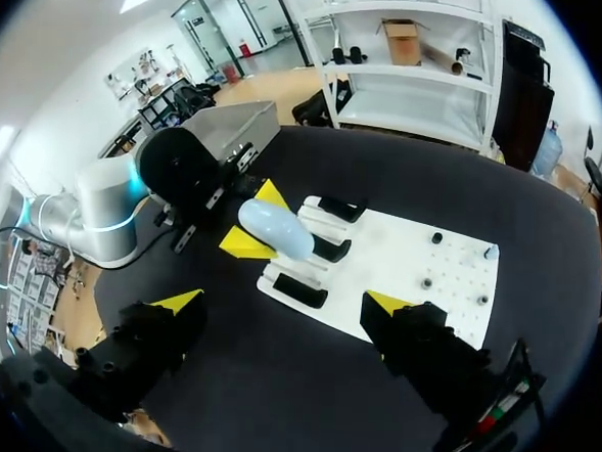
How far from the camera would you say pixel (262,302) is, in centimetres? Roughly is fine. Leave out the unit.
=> 26
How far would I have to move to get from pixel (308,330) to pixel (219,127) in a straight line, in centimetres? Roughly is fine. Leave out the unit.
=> 62
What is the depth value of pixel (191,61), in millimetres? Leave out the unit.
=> 2777
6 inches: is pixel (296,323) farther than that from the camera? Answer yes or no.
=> Yes
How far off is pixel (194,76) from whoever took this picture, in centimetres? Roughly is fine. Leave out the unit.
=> 301
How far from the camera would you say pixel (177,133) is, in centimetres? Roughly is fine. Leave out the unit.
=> 16
